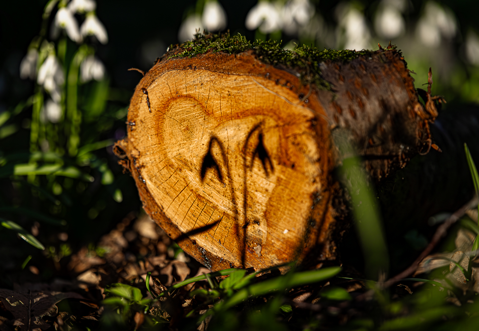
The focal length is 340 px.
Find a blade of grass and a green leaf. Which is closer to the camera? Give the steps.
Blade of grass: pixel (278, 285), depth ≈ 19.0 cm
Green leaf: pixel (363, 210), depth ≈ 21.8 cm
Compare the depths: 19.0 < 21.8
Answer: blade of grass
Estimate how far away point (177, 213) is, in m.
0.282
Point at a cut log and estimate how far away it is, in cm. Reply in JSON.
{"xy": [265, 148], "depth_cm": 22.4}
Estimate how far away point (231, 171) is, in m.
0.244
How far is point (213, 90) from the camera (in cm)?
23.7
